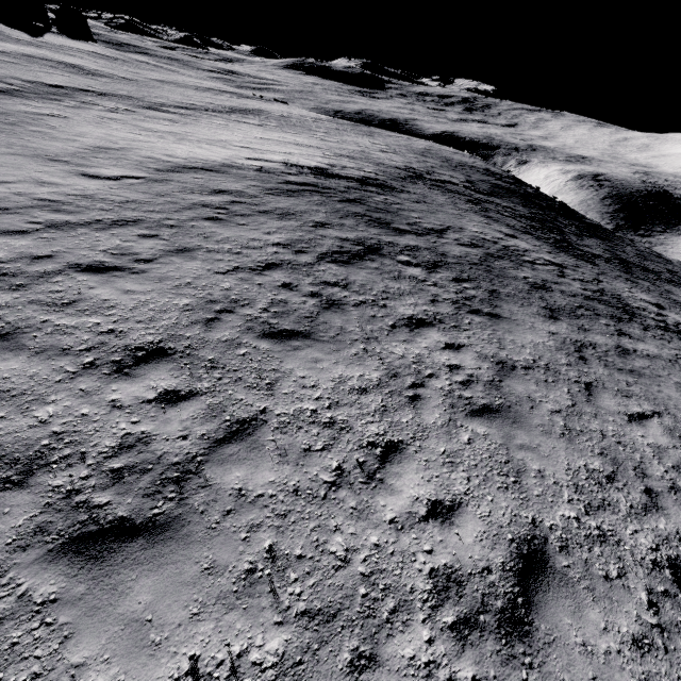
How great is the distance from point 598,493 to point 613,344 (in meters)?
7.05

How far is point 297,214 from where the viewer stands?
40.8ft

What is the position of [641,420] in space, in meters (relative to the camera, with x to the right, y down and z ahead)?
(6.50, 1.74, 7.37)

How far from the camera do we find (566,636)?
3656 millimetres

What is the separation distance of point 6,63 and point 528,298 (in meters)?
39.5

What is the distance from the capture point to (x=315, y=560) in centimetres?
374

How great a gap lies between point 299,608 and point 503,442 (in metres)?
4.06

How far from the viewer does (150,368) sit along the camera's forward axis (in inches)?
212

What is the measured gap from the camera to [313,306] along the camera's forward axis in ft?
25.7

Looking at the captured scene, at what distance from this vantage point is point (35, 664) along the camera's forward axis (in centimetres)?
276

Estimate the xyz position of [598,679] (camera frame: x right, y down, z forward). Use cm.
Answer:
(260, 341, 343)

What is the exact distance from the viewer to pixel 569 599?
3967 mm

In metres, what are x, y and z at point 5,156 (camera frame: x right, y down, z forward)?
(-11.32, -6.21, 11.52)

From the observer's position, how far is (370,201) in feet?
52.5

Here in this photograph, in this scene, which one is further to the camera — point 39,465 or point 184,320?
point 184,320

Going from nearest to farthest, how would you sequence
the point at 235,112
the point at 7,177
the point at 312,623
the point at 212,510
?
the point at 312,623 < the point at 212,510 < the point at 7,177 < the point at 235,112

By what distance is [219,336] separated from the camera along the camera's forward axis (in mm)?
6332

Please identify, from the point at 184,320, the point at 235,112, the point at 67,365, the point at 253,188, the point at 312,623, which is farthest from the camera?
the point at 235,112

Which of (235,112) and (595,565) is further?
(235,112)

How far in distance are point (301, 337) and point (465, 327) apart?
4383mm

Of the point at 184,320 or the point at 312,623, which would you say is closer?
the point at 312,623

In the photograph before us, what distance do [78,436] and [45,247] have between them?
566 cm

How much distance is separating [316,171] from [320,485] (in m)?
17.5
